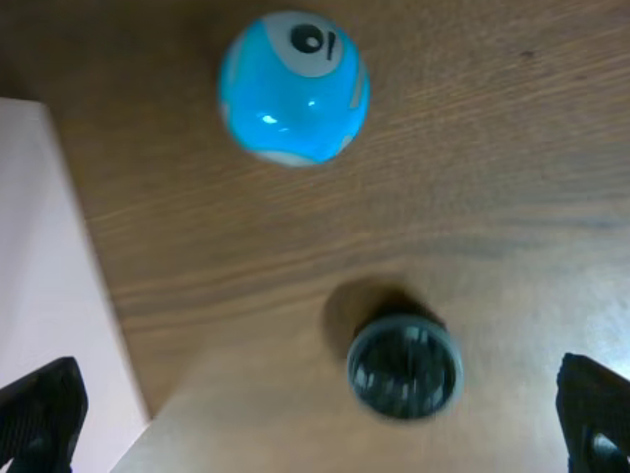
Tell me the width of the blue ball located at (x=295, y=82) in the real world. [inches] Approximately 2.2in.
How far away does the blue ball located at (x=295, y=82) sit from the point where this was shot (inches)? 6.3in or so.
